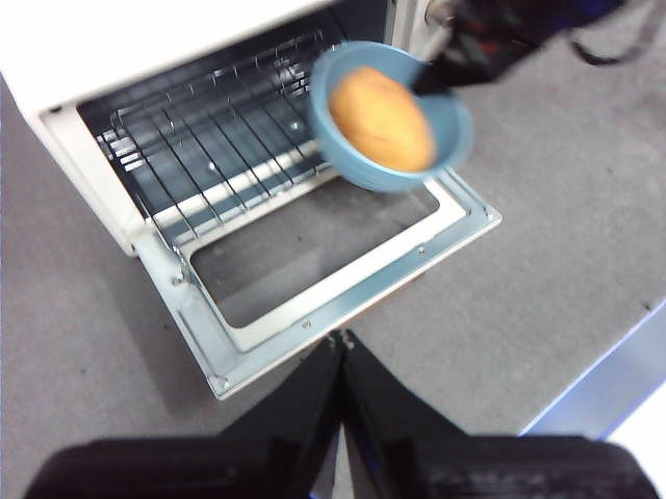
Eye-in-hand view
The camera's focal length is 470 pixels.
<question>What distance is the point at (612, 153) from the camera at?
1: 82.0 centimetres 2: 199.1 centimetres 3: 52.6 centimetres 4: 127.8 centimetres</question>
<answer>3</answer>
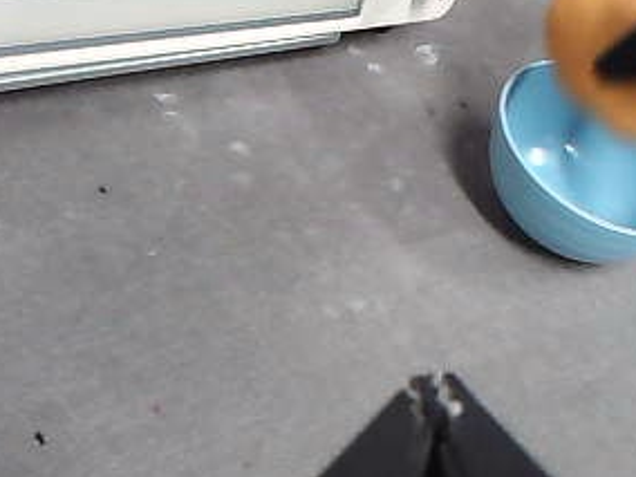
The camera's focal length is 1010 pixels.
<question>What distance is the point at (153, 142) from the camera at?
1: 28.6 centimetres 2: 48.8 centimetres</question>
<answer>2</answer>
